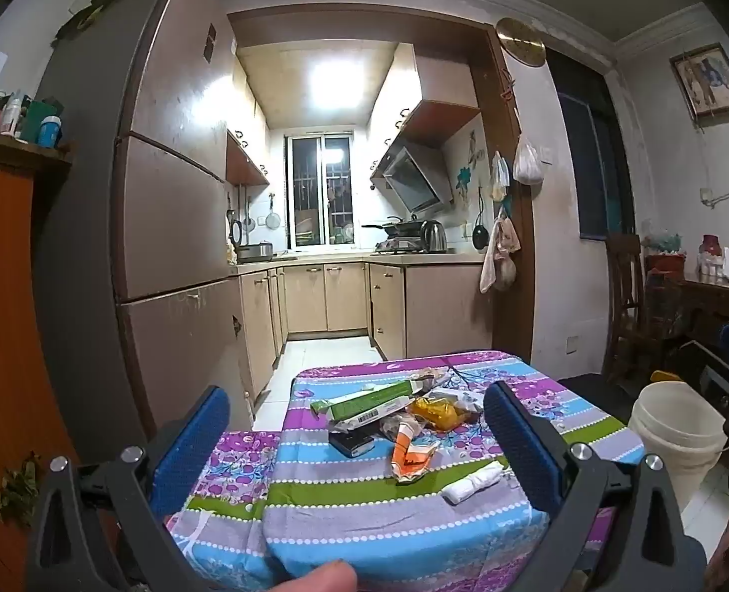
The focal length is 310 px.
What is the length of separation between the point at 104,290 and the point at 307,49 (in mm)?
2090

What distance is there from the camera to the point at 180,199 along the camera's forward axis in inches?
24.20

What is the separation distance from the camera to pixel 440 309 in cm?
154.0

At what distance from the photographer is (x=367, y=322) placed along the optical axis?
302.5cm

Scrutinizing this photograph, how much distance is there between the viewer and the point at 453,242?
83.85 inches

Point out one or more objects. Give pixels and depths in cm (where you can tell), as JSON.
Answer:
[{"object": "yellow bag", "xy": [443, 412], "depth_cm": 46.3}, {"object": "orange wrapper", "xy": [411, 455], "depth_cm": 37.3}, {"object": "green box", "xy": [371, 402], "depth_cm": 44.8}, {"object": "tall fridge", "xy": [171, 222], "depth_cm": 57.6}, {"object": "white bucket", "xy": [676, 422]}, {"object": "rolled white tissue", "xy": [473, 480], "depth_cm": 31.3}]

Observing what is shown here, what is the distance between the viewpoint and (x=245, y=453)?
47.2 cm

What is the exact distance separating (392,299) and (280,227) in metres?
1.945

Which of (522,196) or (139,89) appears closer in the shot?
(139,89)

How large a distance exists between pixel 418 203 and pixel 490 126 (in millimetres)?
1138

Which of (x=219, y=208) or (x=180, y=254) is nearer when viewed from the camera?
(x=180, y=254)

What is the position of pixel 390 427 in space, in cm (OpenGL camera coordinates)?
(4.1, -20.7, -45.2)

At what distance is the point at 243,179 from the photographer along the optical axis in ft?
8.955

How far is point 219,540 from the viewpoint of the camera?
0.261 meters

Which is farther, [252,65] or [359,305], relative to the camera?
[359,305]

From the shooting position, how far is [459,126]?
1.713 meters

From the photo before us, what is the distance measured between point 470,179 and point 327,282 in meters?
1.677

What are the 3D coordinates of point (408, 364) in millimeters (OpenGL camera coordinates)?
(117, -180, -789)
